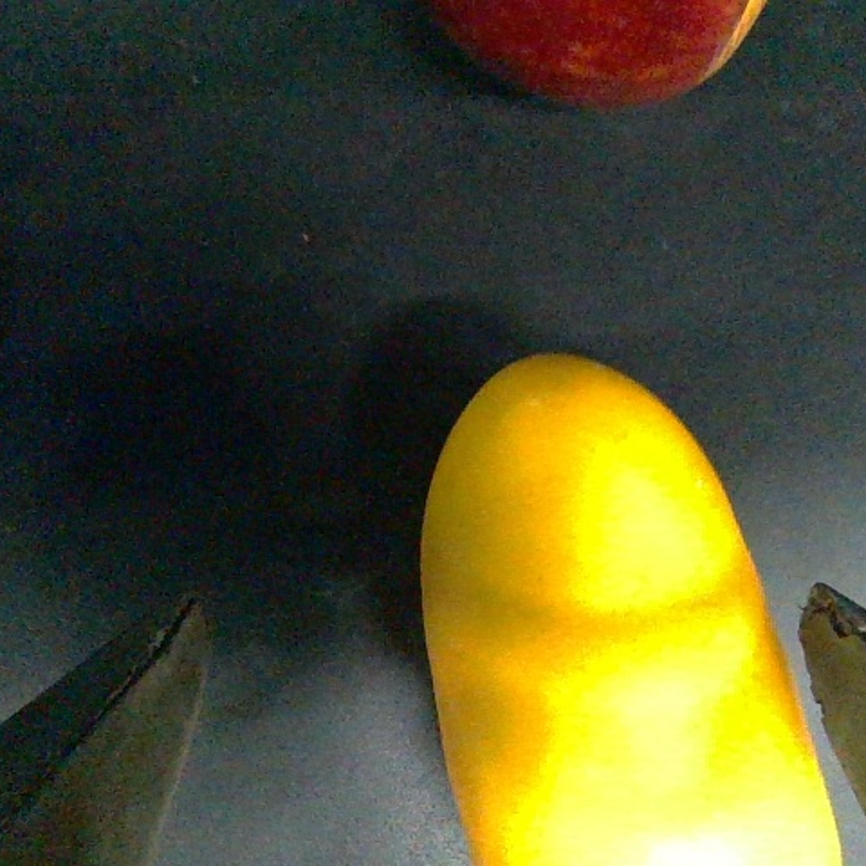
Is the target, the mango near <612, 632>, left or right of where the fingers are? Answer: Right.
